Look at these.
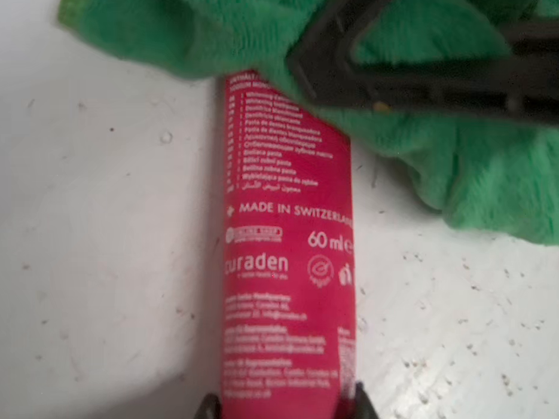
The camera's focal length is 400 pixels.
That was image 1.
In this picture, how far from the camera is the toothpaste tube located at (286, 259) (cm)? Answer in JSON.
{"result_cm": 9.1}

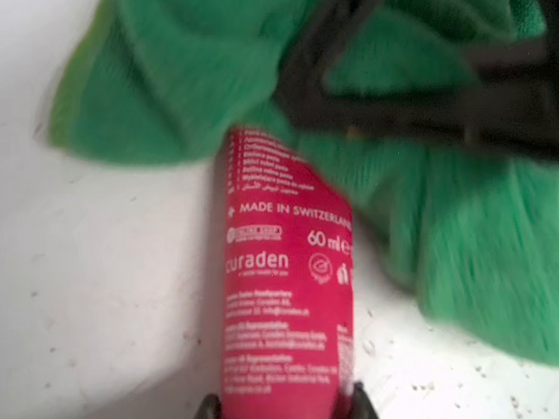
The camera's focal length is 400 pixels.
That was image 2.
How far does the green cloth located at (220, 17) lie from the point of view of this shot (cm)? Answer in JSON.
{"result_cm": 8.7}

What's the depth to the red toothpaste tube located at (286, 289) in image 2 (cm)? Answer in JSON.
{"result_cm": 9.1}

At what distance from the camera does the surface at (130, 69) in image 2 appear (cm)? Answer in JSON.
{"result_cm": 9.4}

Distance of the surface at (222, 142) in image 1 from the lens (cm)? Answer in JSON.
{"result_cm": 11.8}

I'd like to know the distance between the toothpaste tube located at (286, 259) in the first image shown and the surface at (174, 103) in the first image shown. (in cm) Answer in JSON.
{"result_cm": 5.8}

